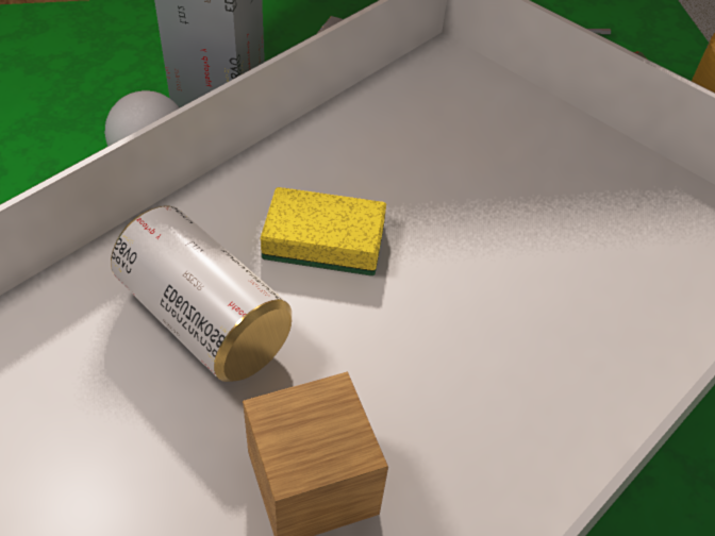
Input: I need to know: is the point at (x=511, y=83) nearer the camera than the can near (x=201, y=292) is?
Output: no
Input: How far is it from the sponge near (x=323, y=231) over to the cube near (x=315, y=456)? Answer in cm. Number only.
Output: 20.5
Input: Of the sponge near (x=323, y=231) and the cube near (x=315, y=456), which is a longer way from the camera?
Output: sponge
Input: Is the point at (x=129, y=302) in excess of 100 cm from the lens?
Output: no
Input: How far is the can near (x=201, y=292) to the point at (x=120, y=488)? Answer in cm. Number only.
Output: 12.9
Input: Please estimate how far the point at (x=129, y=302) lies from the point at (x=511, y=83). Answer in cm. Number only.
Output: 41.3
Input: From the camera, how far is the point at (x=135, y=140)? Answer in cm. Number only.
Output: 58.1
Input: How far back from the lens is the point at (x=120, y=488)? Answer in cm. Number only.
Output: 48.1
